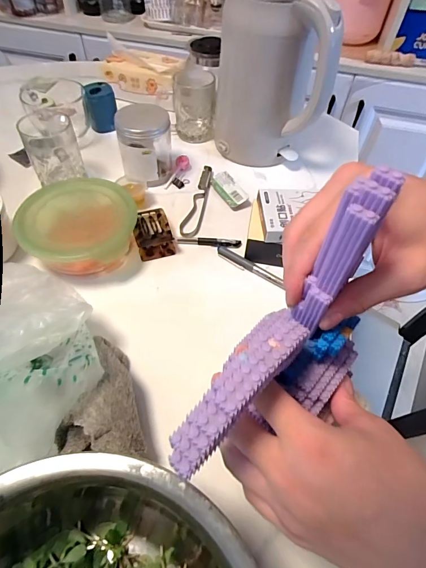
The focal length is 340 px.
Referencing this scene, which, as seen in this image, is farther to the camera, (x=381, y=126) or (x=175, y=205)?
(x=381, y=126)

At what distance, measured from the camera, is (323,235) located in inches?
7.88

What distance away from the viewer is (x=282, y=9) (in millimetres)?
439

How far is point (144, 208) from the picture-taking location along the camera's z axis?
21.49 inches

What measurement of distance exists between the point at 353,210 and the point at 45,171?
51.2 centimetres

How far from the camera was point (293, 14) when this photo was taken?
0.440 m

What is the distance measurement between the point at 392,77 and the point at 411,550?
3.114 ft

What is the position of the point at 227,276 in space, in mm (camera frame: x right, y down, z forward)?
(21, -10, 470)

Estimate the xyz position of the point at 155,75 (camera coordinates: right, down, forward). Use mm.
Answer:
(-112, -404, 666)

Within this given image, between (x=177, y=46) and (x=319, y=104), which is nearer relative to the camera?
(x=319, y=104)

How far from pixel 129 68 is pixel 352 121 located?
0.573 metres

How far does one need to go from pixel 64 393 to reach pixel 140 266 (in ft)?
0.671

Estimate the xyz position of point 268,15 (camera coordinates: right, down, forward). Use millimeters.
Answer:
(71, -347, 443)

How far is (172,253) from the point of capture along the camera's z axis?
484 mm

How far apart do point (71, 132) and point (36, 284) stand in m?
0.289

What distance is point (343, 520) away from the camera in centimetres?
17.1

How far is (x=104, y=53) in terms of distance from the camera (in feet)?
3.076

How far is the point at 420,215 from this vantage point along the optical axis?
19.2 cm

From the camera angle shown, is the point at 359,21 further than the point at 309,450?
Yes

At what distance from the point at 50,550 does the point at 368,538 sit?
0.252 m

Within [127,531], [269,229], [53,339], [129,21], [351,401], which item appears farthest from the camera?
[129,21]

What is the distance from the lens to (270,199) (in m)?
0.457

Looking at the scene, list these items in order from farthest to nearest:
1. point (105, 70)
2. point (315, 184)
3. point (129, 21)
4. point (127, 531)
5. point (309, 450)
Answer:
point (129, 21) → point (105, 70) → point (315, 184) → point (127, 531) → point (309, 450)
